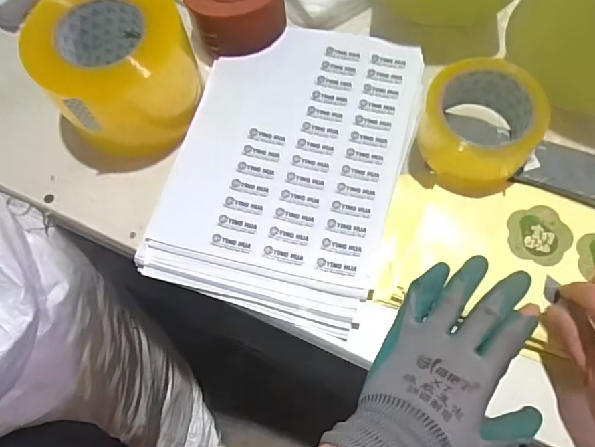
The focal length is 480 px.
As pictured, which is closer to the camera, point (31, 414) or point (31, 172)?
point (31, 414)

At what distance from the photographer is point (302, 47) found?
0.511 meters

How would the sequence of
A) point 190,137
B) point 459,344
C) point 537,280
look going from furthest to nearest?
point 190,137 > point 537,280 > point 459,344

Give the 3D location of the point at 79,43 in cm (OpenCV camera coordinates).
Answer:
(-20.1, -16.6, 46.7)

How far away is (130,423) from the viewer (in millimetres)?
612

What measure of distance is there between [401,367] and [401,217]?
0.144 m

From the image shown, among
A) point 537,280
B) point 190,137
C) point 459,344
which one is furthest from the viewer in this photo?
point 190,137

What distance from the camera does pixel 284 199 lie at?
440mm

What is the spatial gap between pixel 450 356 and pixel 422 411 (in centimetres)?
4.6

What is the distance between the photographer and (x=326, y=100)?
482 millimetres

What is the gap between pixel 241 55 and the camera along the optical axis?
512mm

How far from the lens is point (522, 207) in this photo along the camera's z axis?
41.4cm

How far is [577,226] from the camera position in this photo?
1.319 ft

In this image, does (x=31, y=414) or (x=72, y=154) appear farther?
(x=72, y=154)

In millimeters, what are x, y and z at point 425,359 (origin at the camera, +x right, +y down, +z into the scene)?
(95, 101, 342)

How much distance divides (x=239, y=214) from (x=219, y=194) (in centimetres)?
2.7

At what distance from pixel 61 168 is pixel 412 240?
0.351 meters

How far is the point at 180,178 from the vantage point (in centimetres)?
45.0

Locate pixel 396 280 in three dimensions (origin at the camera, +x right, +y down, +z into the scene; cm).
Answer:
(8.7, 5.0, 40.6)

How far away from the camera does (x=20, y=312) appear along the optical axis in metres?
0.375

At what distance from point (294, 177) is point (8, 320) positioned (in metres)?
0.261

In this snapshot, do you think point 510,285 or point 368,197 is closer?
point 510,285

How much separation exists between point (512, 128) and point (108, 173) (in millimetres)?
387
